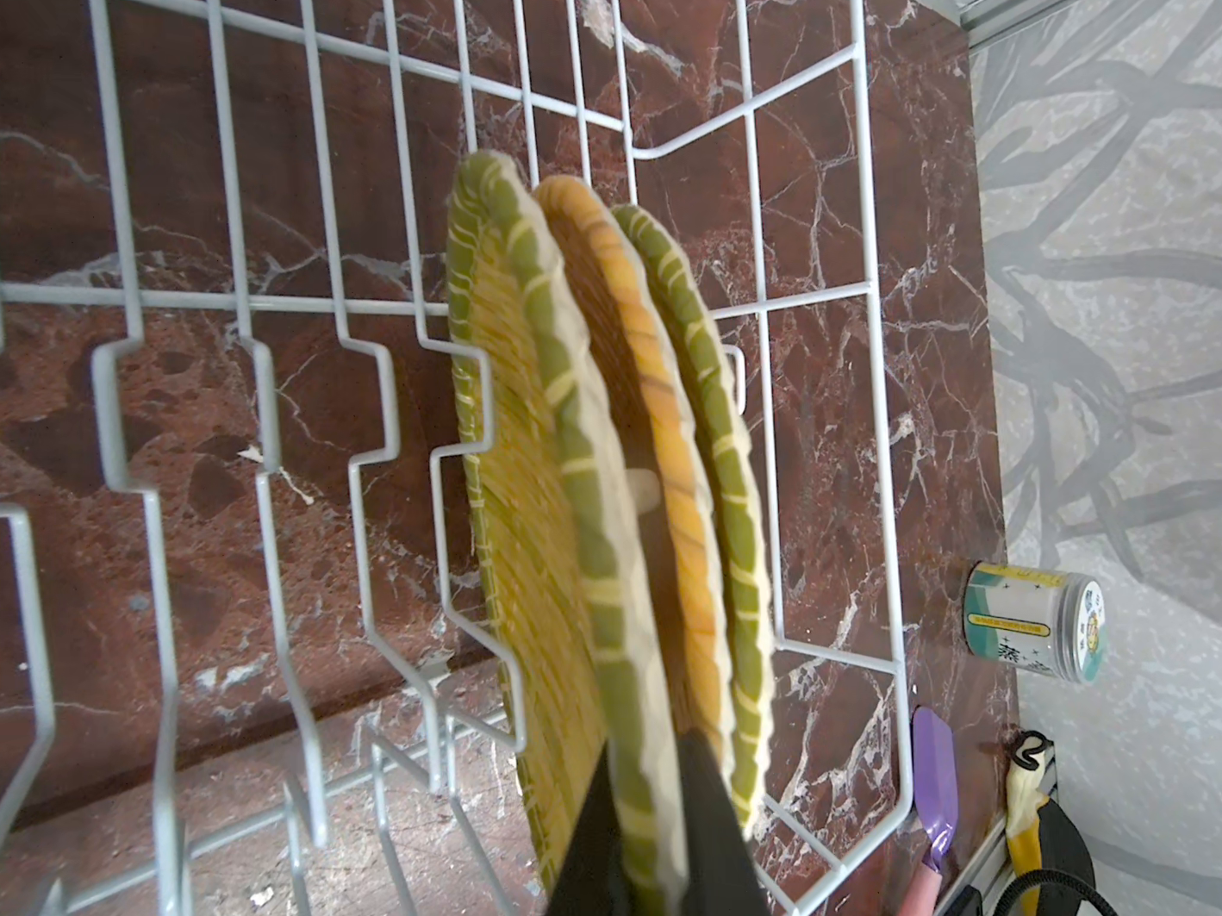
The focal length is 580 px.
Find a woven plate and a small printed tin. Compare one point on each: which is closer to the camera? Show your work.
Woven plate: pixel (614, 300), depth ≈ 10.7 cm
Small printed tin: pixel (1033, 613), depth ≈ 48.2 cm
Depths: 10.7 < 48.2
Closer: woven plate
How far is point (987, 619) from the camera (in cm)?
50.8
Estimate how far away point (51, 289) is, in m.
0.165
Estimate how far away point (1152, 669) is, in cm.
57.6
